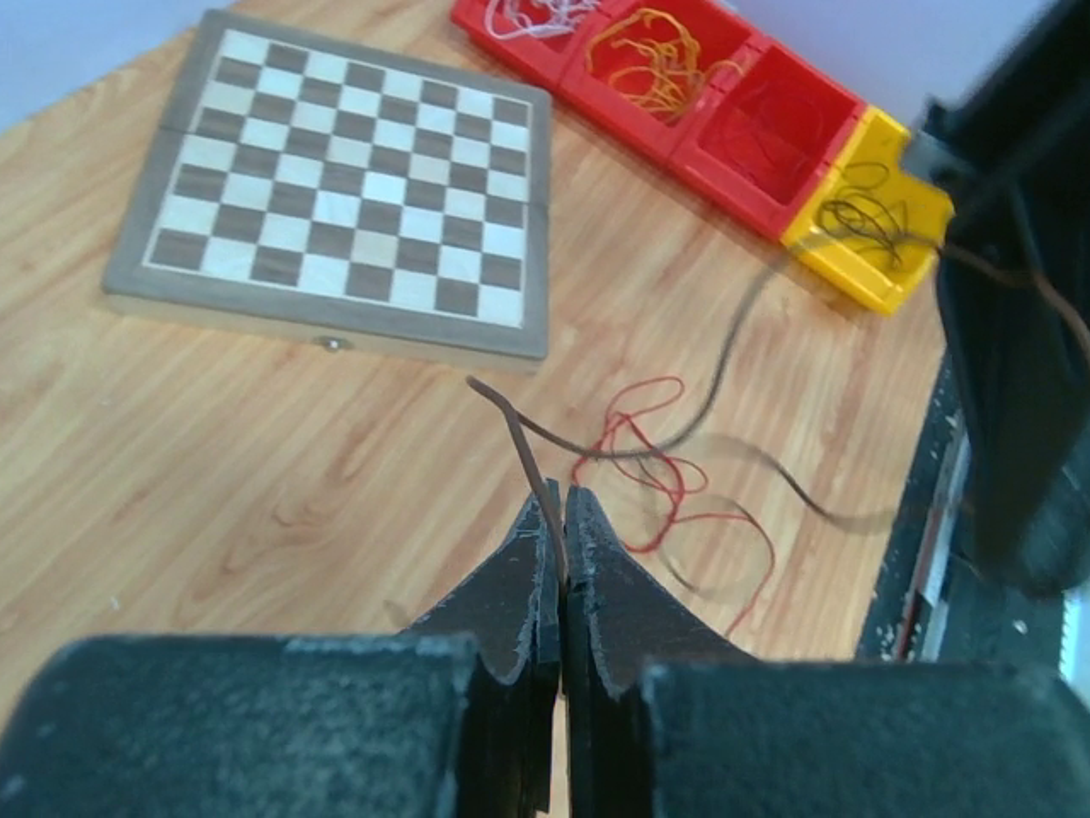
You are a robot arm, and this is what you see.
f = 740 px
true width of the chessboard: 286 mm
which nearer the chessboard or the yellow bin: the chessboard
